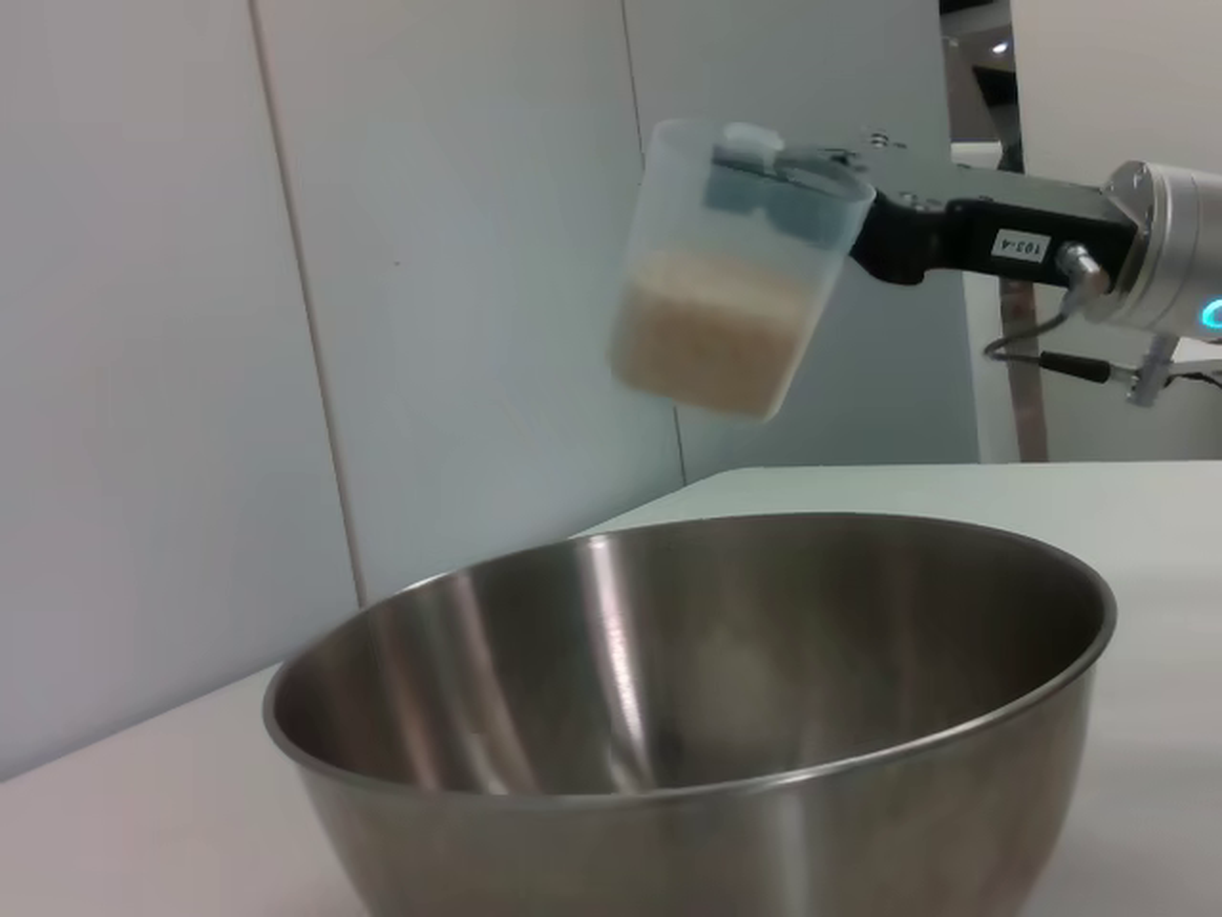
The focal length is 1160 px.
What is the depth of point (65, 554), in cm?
56.0
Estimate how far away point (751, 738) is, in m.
0.40
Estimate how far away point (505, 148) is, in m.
0.82
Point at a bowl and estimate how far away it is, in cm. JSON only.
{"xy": [766, 715], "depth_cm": 40.4}
